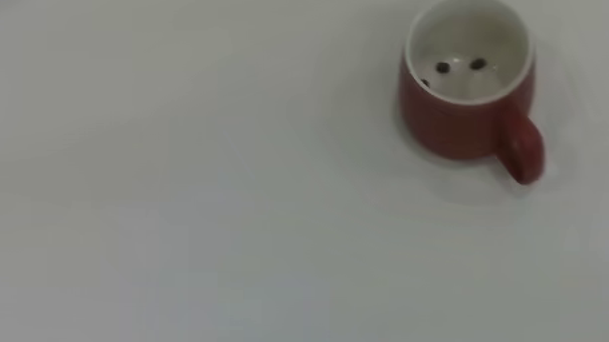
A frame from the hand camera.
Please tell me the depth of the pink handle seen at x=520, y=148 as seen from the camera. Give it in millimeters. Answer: 524 millimeters
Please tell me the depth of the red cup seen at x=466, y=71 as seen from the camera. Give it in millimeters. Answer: 564 millimeters
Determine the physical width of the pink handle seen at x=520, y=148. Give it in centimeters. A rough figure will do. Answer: 3 centimeters
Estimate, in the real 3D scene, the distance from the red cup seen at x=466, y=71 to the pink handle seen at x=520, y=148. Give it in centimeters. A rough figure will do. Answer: 8 centimeters
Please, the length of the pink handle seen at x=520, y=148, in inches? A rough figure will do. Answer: 2 inches
